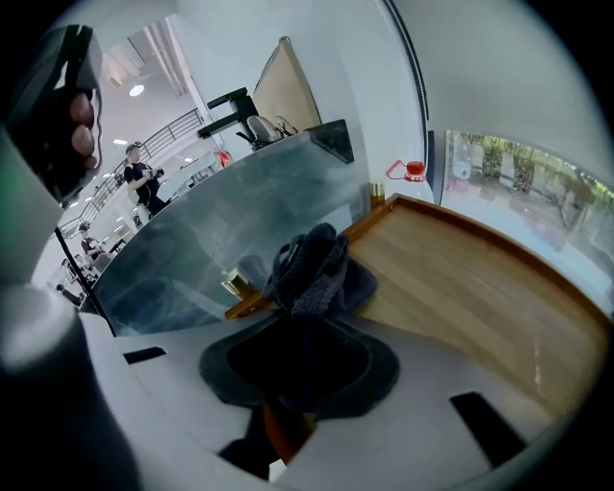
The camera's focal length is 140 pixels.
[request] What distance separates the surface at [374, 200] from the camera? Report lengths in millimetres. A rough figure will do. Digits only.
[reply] 209
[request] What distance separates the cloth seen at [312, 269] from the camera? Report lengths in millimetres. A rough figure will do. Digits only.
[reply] 102
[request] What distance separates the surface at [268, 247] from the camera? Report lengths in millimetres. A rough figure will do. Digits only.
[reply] 187
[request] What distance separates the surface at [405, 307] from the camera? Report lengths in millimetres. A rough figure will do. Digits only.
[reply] 107
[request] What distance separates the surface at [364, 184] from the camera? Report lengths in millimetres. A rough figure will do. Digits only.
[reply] 222
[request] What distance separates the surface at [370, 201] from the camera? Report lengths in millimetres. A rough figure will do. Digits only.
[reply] 215
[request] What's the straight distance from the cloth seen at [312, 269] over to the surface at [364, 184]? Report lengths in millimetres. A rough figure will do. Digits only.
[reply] 190
